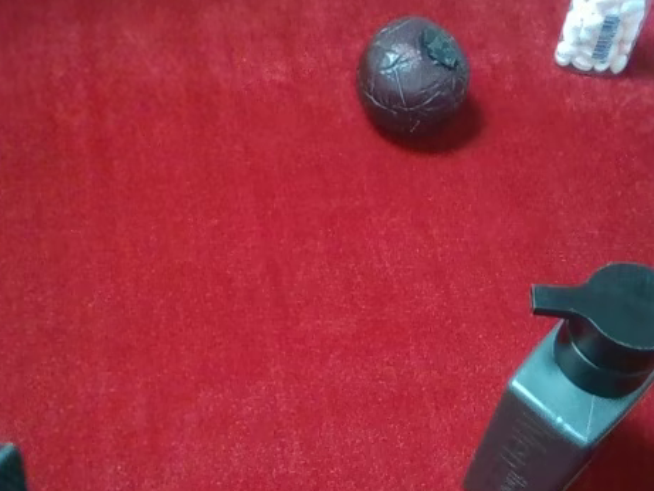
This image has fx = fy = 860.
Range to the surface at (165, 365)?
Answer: 397 mm or so.
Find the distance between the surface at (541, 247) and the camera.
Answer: 442 mm or so.
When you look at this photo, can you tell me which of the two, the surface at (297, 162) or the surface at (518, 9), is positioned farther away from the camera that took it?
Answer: I think the surface at (518, 9).
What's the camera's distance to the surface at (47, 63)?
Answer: Maybe 503 mm.
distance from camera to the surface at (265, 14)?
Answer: About 533 mm from the camera.
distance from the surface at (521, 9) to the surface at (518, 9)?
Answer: Estimated: 2 mm.
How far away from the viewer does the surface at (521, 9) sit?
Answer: Looks like 544 mm.
